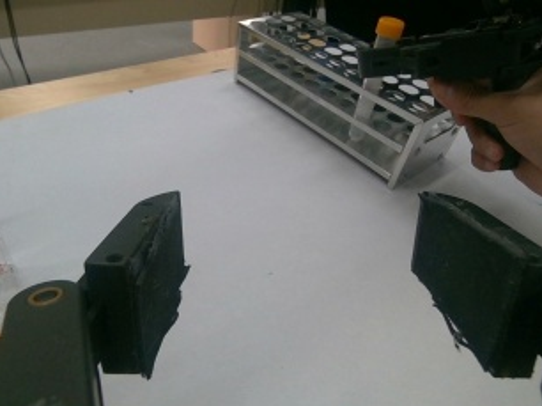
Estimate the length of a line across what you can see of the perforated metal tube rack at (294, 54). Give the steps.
Real size ≈ 25.9 cm
Opposite edges: (243, 21), (440, 157)
Apparent size = sqrt((440 - 243)^2 + (157 - 21)^2) = 239 px
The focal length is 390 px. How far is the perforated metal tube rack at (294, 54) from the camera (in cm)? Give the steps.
Distance = focal length * real size / apparent size = 390 * 25.9 / 239 = 42.3 cm
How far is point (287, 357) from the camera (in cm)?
22.9
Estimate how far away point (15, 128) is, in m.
0.357
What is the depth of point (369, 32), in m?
1.272
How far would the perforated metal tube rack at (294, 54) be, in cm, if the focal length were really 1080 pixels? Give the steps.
Distance = focal length * real size / apparent size = 1080 * 25.9 / 239 = 117.0 cm
